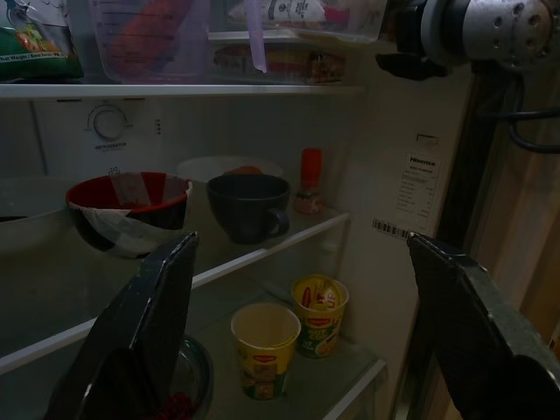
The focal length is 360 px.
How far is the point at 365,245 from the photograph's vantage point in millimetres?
501

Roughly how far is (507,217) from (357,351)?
0.296m

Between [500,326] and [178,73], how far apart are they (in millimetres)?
300

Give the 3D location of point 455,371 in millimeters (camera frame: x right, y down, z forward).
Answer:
(40, 38, 79)

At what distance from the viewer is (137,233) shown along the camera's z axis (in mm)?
332

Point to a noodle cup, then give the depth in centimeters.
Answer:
(320,311), 47.2 centimeters

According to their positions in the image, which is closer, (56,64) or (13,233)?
(56,64)

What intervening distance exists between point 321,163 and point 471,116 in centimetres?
18.8

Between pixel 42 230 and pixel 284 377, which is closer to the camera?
pixel 42 230

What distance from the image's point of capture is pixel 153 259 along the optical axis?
86 millimetres

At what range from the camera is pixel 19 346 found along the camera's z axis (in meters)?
0.275

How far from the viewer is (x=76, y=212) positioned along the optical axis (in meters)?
0.327

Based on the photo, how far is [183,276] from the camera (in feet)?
0.301

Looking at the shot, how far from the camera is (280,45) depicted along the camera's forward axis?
380mm

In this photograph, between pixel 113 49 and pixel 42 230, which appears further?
pixel 42 230

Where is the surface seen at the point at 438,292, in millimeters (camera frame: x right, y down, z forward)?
(40, 22, 87)

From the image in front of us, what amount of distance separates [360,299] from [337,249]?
0.271 ft

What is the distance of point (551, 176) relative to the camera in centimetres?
34.5

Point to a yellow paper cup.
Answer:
(263, 343)
